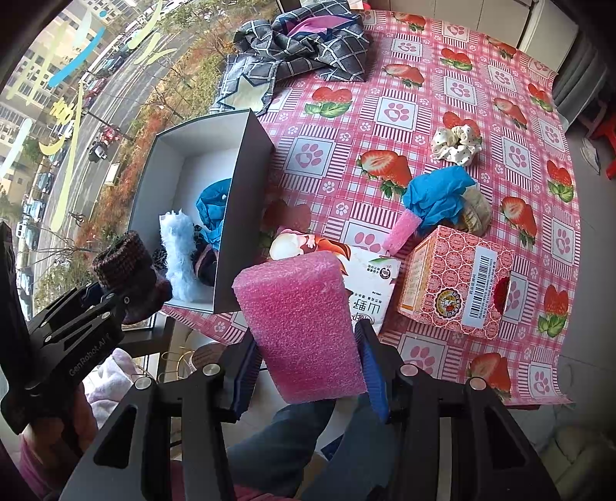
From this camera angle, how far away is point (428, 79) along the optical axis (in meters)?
0.320

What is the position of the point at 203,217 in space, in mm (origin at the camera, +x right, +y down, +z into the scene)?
(-171, -72, 347)

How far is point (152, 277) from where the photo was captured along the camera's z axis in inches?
6.28

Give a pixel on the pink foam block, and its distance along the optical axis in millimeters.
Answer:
[304, 327], 100 millimeters

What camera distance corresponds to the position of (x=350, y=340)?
10.2 centimetres

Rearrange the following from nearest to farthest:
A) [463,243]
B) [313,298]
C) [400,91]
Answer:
1. [313,298]
2. [463,243]
3. [400,91]

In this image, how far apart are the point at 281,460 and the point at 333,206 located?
1.412ft

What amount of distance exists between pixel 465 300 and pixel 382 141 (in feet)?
0.929

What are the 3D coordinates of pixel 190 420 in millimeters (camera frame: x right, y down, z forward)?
(-35, 45, 51)

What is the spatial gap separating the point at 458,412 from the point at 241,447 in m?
0.418

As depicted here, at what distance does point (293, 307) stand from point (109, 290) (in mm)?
149

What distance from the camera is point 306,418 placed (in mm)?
475

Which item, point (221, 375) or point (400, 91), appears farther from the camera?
point (400, 91)

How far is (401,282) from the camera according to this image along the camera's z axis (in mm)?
266

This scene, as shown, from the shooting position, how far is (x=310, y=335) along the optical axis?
101mm

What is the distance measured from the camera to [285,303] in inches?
3.85

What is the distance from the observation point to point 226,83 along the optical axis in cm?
38.1

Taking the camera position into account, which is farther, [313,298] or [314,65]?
[314,65]
